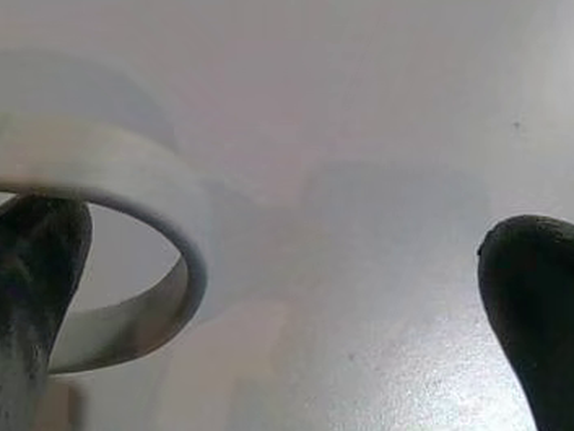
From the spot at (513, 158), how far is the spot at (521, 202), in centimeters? Approx. 1.4 centimeters
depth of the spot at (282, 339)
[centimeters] Approx. 14.4 centimeters
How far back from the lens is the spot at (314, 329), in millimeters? Approx. 146 millimeters
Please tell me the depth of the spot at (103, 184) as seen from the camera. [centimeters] Approx. 8.1 centimeters
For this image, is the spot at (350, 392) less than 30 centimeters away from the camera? Yes
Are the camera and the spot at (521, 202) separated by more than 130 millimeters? Yes
